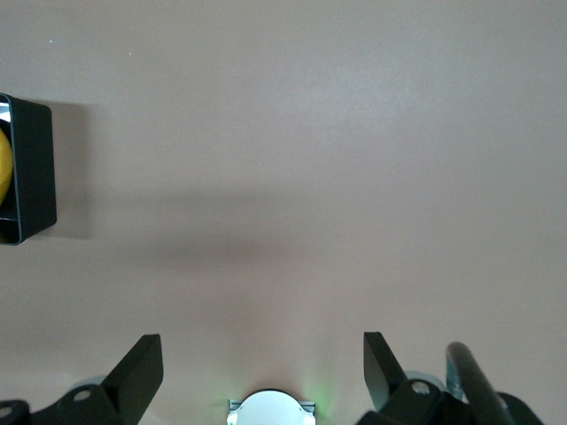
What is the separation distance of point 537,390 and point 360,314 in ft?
1.358

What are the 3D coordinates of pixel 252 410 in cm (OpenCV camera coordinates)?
(-6.7, 40.3, 69.7)

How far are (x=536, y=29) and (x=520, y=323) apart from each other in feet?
1.774

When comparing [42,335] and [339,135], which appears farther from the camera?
[42,335]

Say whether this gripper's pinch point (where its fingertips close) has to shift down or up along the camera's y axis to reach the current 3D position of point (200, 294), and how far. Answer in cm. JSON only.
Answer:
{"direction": "down", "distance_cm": 10.2}

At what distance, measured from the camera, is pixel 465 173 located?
24.34 inches

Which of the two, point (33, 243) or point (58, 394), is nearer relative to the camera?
point (33, 243)

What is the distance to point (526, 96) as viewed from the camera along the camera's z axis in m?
0.587

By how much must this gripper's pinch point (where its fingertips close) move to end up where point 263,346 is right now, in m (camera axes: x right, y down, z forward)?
(-0.035, 0.215, 0.545)

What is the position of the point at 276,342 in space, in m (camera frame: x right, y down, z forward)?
(-0.018, 0.265, 0.705)

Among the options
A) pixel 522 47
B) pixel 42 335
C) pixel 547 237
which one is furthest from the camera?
pixel 42 335

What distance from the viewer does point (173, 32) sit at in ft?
1.901

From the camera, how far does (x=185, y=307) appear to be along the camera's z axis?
2.274ft

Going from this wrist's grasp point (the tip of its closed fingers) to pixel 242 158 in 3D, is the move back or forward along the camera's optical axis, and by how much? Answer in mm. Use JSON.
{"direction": "forward", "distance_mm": 460}

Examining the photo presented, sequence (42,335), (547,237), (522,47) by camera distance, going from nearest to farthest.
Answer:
(522,47), (547,237), (42,335)

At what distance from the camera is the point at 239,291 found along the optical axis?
0.682 metres

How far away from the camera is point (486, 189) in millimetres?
624

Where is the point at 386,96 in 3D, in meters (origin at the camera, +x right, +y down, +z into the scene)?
(0.175, -0.205, 0.593)

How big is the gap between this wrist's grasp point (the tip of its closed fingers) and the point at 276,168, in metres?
0.484

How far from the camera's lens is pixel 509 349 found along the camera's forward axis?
693 millimetres

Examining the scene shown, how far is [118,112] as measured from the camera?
0.611 metres

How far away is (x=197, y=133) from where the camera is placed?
0.616 meters

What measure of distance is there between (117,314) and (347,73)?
64.9 cm

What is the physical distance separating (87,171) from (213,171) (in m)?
0.238

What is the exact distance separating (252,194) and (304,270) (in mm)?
179

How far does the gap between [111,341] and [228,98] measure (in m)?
0.554

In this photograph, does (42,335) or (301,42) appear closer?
(301,42)
